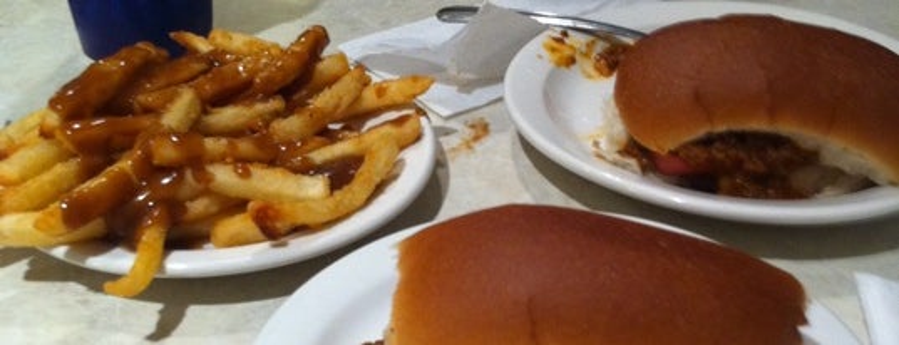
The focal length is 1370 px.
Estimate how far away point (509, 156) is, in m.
0.704
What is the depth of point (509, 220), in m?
0.472
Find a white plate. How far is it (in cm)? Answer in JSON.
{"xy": [280, 250], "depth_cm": 57.0}
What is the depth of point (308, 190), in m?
0.582
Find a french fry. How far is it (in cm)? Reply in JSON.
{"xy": [332, 205], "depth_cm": 57.7}
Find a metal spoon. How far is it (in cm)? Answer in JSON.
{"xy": [544, 19], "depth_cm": 78.9}
